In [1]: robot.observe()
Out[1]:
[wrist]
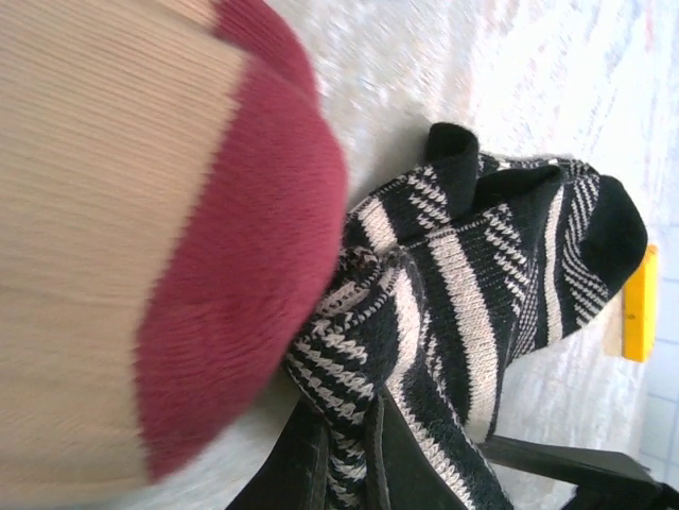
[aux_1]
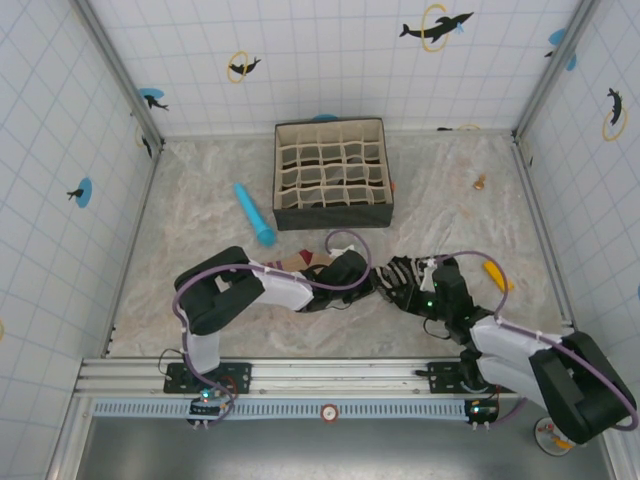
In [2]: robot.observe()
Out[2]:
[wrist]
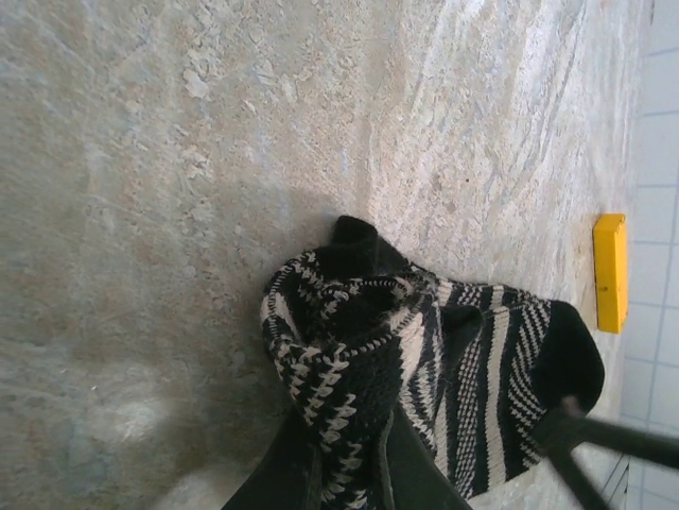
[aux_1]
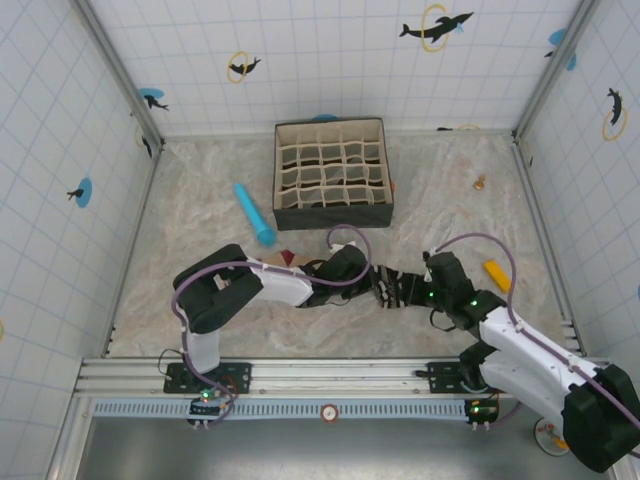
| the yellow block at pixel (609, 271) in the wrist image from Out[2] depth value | 12 inches |
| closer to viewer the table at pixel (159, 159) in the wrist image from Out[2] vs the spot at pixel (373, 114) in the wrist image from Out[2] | The table at pixel (159, 159) in the wrist image from Out[2] |
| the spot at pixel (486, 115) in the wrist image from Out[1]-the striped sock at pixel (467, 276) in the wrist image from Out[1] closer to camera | The striped sock at pixel (467, 276) in the wrist image from Out[1] |
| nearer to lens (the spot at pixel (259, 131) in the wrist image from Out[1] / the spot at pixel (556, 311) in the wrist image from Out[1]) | The spot at pixel (259, 131) in the wrist image from Out[1] |
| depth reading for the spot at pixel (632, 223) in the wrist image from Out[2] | 17 inches |
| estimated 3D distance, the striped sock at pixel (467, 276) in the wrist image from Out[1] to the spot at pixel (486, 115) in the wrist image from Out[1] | 3 inches |
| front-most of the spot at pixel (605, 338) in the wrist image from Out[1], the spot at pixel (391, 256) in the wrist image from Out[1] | The spot at pixel (391, 256) in the wrist image from Out[1] |
